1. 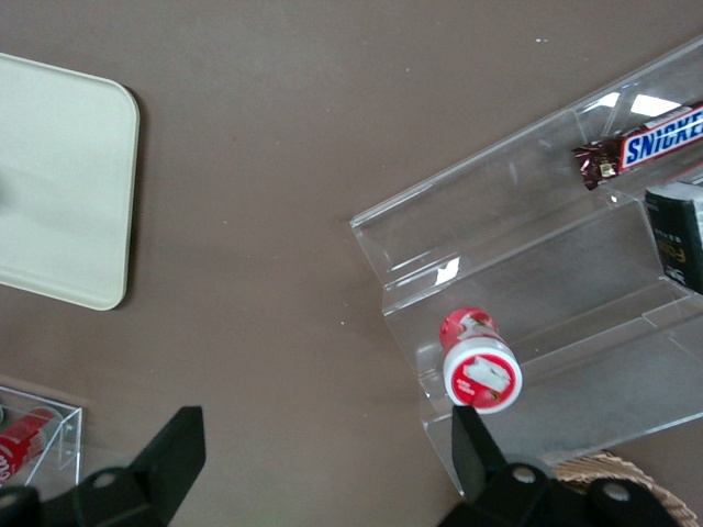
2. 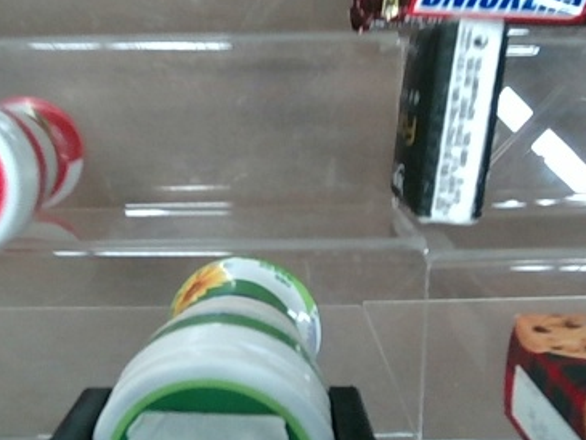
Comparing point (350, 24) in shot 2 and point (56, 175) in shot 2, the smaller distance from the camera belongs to point (56, 175) in shot 2.
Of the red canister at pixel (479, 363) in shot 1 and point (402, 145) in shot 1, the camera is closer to the red canister at pixel (479, 363) in shot 1.
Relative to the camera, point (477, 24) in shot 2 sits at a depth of 221 millimetres.
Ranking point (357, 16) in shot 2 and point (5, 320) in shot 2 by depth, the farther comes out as point (357, 16) in shot 2.
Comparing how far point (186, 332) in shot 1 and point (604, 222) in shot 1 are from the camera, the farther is point (186, 332) in shot 1.
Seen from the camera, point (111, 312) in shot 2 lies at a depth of 244 millimetres.
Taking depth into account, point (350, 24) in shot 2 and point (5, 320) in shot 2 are 240 millimetres apart.
